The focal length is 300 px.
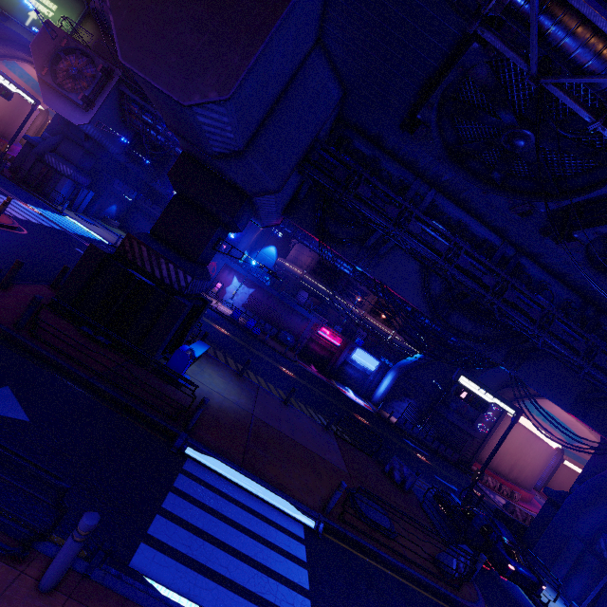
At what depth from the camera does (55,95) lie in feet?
86.2

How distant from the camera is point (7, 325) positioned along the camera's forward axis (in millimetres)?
8414

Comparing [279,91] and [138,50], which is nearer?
[138,50]

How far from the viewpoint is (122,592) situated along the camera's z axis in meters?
4.49

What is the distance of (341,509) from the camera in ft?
33.6

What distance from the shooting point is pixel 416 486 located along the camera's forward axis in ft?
59.3

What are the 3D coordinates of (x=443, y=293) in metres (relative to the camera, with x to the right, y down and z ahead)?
(7.55, -0.54, 16.38)

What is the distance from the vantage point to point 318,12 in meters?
8.89

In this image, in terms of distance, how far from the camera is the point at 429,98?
26.7ft

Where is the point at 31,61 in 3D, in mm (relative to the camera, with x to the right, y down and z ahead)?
(-31168, -27796, 34812)

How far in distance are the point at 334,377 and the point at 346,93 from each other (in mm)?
30927

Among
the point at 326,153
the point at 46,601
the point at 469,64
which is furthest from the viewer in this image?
the point at 326,153

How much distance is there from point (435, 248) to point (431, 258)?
1.61 ft

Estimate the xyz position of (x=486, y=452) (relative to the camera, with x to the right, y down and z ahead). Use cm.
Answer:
(2055, 1681, 3416)

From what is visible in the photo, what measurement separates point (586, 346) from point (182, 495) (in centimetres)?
1625

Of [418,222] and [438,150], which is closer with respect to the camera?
[438,150]

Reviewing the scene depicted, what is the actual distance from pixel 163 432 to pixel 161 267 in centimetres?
600

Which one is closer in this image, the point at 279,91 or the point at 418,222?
the point at 279,91

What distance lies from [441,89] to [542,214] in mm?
6754

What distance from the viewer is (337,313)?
4275cm

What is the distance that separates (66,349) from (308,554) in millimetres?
8892

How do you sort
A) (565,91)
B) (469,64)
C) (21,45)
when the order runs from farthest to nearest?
(21,45), (469,64), (565,91)

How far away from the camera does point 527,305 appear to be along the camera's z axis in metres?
12.9
